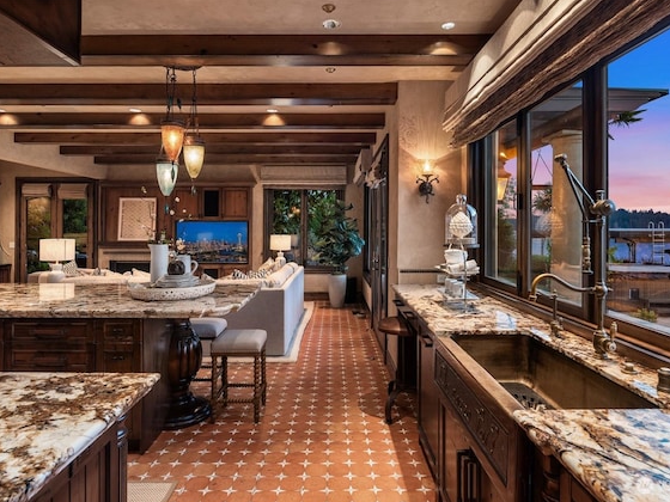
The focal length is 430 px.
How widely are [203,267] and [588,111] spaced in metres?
8.03

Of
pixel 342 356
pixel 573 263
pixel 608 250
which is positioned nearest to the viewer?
pixel 608 250

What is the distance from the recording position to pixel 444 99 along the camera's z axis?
3.93m

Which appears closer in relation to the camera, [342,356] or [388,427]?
[388,427]

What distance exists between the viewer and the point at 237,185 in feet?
29.3

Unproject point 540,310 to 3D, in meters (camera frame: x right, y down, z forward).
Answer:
(1.15, 0.33, 2.37)

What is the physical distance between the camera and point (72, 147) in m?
7.66

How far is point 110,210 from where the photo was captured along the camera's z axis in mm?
8996

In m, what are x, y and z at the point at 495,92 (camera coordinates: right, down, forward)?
(0.98, -0.97, 2.60)

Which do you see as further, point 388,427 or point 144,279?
point 144,279

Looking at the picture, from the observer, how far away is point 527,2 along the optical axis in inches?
86.2

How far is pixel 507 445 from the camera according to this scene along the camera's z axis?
1.21 meters

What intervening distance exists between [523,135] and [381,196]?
8.96 feet

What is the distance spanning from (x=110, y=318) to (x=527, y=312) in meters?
2.53

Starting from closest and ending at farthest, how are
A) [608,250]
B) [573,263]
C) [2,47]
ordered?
[2,47] < [608,250] < [573,263]

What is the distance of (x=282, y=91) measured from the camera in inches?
167

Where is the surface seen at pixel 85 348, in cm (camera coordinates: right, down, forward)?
(-154, 60, 268)

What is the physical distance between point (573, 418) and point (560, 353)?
0.75 m

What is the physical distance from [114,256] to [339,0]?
8.04 metres

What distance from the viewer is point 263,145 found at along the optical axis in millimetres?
7110

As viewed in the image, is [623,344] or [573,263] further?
[573,263]

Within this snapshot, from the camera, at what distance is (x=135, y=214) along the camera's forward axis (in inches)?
353

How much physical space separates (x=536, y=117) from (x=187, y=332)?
111 inches
